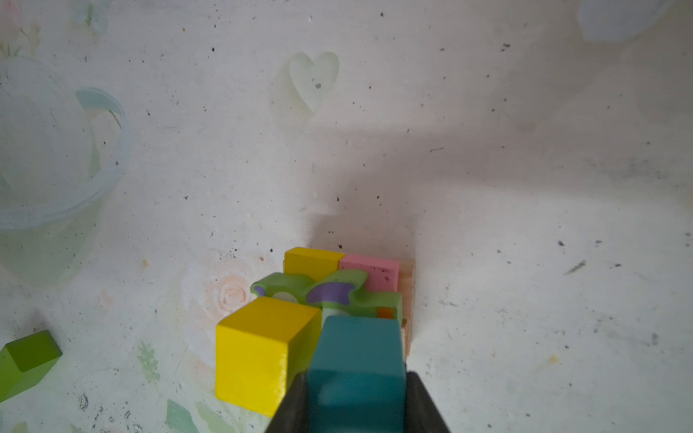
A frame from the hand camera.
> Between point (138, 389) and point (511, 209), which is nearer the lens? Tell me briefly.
Going with point (511, 209).
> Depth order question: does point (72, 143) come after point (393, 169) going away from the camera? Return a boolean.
True
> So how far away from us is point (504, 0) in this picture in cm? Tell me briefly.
14.6 cm from the camera.
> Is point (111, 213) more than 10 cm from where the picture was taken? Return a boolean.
True
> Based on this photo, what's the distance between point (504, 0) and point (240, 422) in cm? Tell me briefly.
31.7 cm
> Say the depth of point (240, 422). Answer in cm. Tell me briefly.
22.6 cm from the camera.
